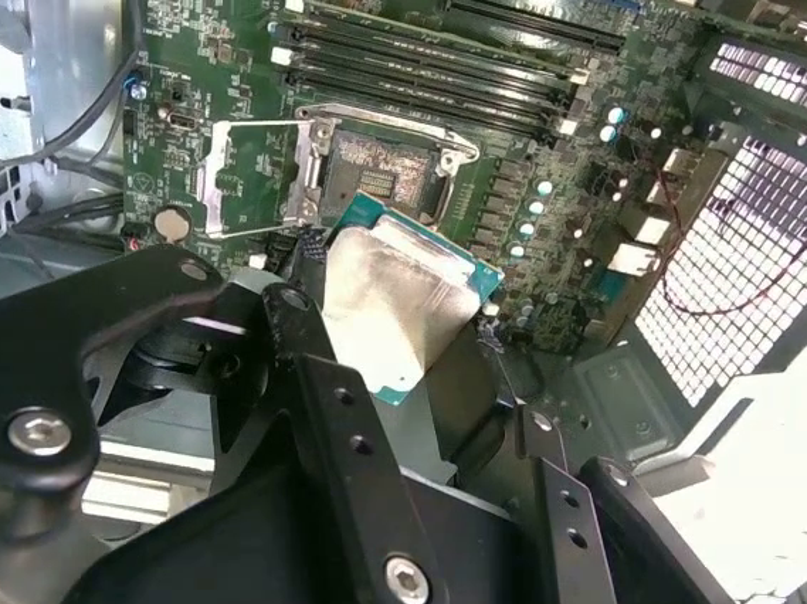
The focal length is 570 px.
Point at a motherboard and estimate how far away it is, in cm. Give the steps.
Location: (512, 124)
Edge pixels: (125, 151), (655, 180)
Size in the image = √((655 - 125)² + (180 - 151)²) = 531 px
Physical size ≈ 29.3 cm
Distance = focal length · physical size / size in the image = 570 · 29.3 / 531 = 31.5 cm
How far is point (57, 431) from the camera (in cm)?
6.2
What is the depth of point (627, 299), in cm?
33.6
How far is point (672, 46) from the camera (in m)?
0.276
